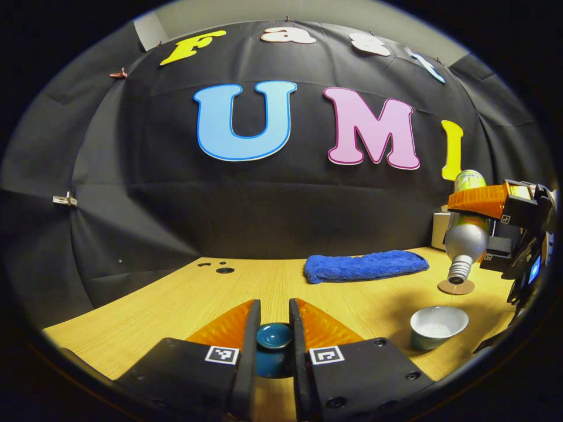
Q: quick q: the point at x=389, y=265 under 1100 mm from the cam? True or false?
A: True
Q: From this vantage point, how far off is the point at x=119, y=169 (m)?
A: 0.488 m
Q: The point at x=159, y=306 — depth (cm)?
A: 24.3 cm
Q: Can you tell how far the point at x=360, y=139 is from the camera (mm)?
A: 541 mm
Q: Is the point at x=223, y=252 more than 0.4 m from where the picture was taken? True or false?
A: True
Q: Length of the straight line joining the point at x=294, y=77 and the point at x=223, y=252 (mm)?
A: 745 mm
